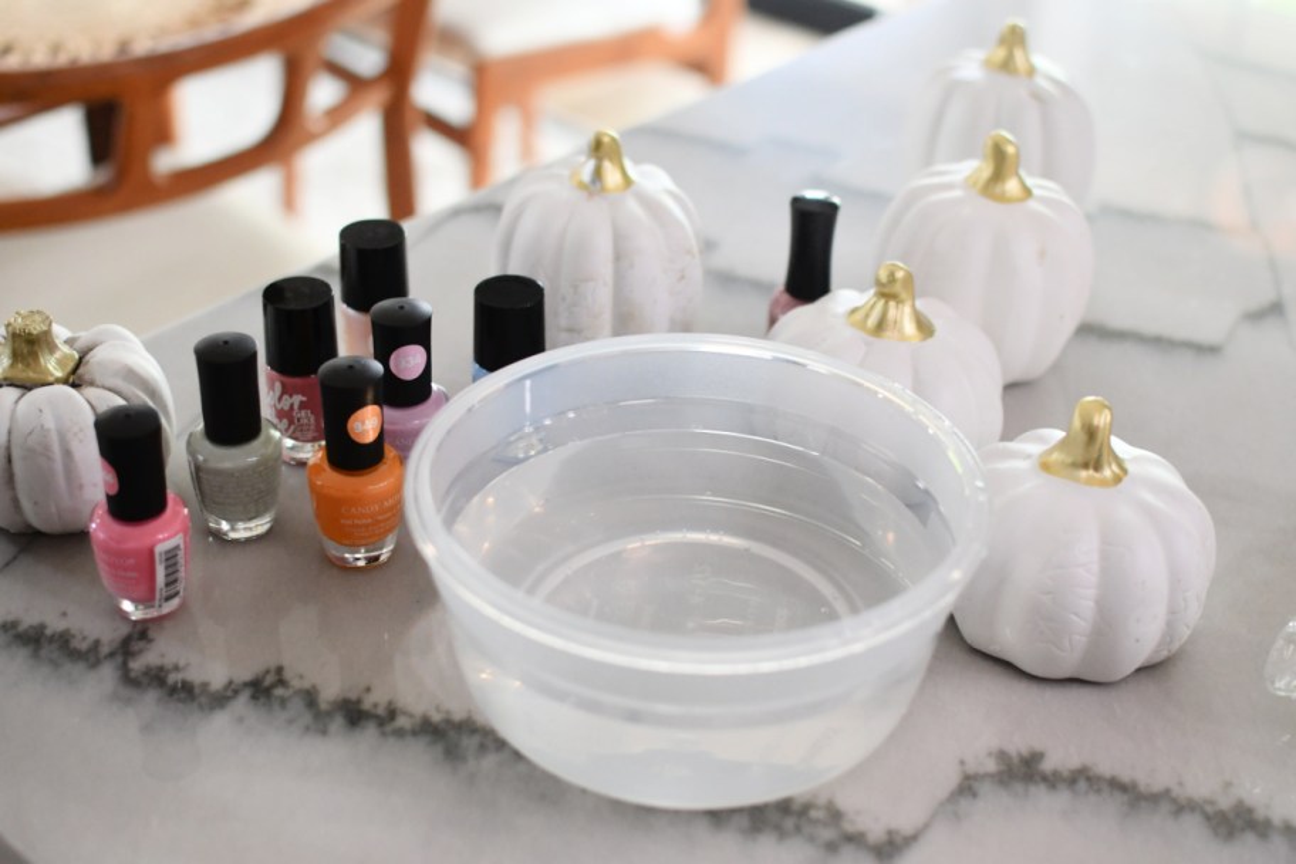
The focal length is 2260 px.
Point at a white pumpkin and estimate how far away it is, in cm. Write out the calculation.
Pixel: (1087, 553)
Edge pixels: (1073, 675), (1104, 402)
Size in the image = √((1104 - 1073)² + (675 - 402)²) = 275 px
True size ≈ 8.5 cm
Depth = focal length × true size / size in the image = 2260 × 8.5 / 275 = 69.9 cm
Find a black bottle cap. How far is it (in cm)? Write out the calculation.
Pixel: (132, 462)
Edge pixels: (125, 405), (139, 520)
Size in the image = √((139 - 125)² + (520 - 405)²) = 116 px
True size ≈ 3.5 cm
Depth = focal length × true size / size in the image = 2260 × 3.5 / 116 = 68.2 cm
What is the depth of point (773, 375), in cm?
73.8
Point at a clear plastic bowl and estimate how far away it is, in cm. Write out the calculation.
Pixel: (695, 562)
Edge pixels: (418, 544), (968, 574)
Size in the image = √((968 - 418)² + (574 - 544)²) = 551 px
True size ≈ 17.2 cm
Depth = focal length × true size / size in the image = 2260 × 17.2 / 551 = 70.5 cm
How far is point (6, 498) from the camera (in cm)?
72.9
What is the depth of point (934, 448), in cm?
69.5
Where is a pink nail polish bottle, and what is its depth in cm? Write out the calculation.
Pixel: (138, 516)
Edge pixels: (127, 405), (149, 616)
Size in the image = √((149 - 127)² + (616 - 405)²) = 212 px
True size ≈ 6.5 cm
Depth = focal length × true size / size in the image = 2260 × 6.5 / 212 = 69.3 cm
